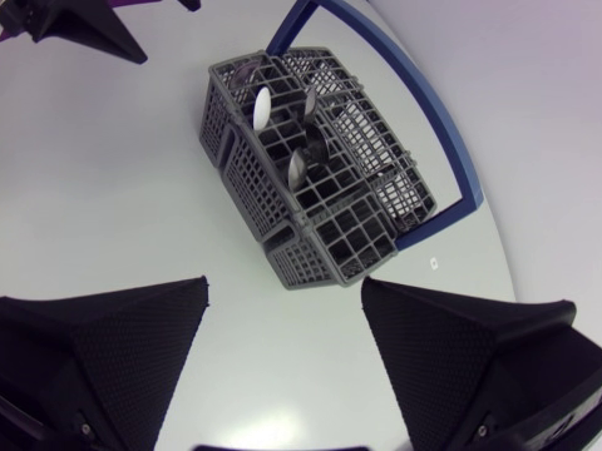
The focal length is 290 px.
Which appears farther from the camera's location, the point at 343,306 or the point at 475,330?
the point at 343,306

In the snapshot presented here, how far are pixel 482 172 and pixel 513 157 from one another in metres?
0.090

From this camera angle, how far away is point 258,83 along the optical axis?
0.735 ft

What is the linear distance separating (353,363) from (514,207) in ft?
1.603

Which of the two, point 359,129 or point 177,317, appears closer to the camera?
point 177,317

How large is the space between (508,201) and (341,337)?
1.600ft

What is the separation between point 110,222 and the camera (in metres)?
0.251

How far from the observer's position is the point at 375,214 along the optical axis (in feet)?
0.765

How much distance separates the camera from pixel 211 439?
230 millimetres

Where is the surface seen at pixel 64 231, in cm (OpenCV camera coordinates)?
(-24.9, 1.0, 22.5)

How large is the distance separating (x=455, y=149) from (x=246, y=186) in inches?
7.46

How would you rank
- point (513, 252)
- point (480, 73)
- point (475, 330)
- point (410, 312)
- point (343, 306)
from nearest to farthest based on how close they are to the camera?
point (475, 330)
point (410, 312)
point (343, 306)
point (480, 73)
point (513, 252)

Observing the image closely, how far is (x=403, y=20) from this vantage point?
570 millimetres

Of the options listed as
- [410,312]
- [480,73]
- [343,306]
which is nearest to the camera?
[410,312]

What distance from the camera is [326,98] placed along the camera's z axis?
25.3 centimetres

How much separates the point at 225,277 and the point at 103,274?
0.131m

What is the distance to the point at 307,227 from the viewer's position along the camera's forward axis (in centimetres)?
20.4

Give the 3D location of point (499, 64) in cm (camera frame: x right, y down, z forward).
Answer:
(42.2, -32.7, 41.6)

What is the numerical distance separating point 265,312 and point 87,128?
12.03 inches

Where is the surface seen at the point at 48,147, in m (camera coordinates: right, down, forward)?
(-0.302, -0.090, 0.231)

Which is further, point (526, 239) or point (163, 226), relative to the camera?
point (526, 239)

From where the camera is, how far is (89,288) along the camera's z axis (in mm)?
225

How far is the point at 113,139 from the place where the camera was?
271 millimetres
